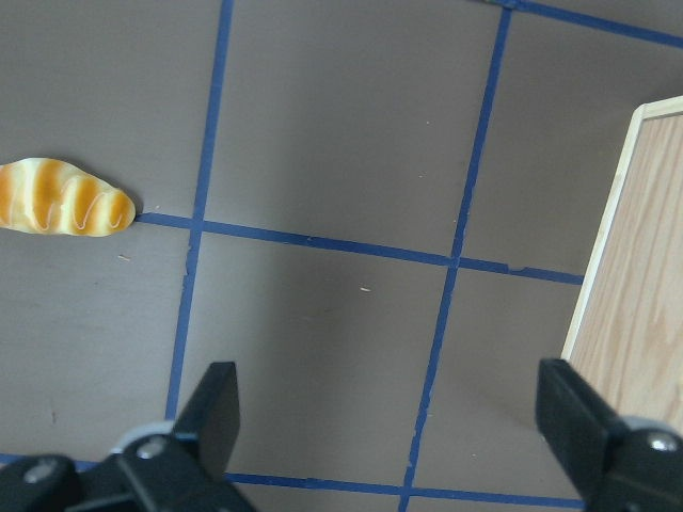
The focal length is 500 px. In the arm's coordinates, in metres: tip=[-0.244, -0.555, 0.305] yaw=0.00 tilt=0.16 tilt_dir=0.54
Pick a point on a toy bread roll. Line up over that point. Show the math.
Toy bread roll: pixel (48, 196)
Going straight down, the gripper lands at: (326, 256)
Error right in the picture ~ -0.220 m
Error up in the picture ~ 0.059 m
Picture right, in the arm's axes = (cos(yaw), sin(yaw)) = (cos(0.00), sin(0.00)) = (1.000, 0.000)
Picture up, in the arm's axes = (-sin(yaw), cos(yaw)) = (0.000, 1.000)
Move = error right * picture right + error up * picture up = -0.220 * (1.000, 0.000) + 0.059 * (0.000, 1.000) = (-0.220, 0.059) m
Goal = tip + move = (-0.244, -0.555) + (-0.220, 0.059) = (-0.464, -0.496) m
Distance to move = sqrt((-0.220)**2 + 0.059**2) = 0.228 m
Lined up to begin with (within 0.02 m)? 0.228 >= 0.02, so no
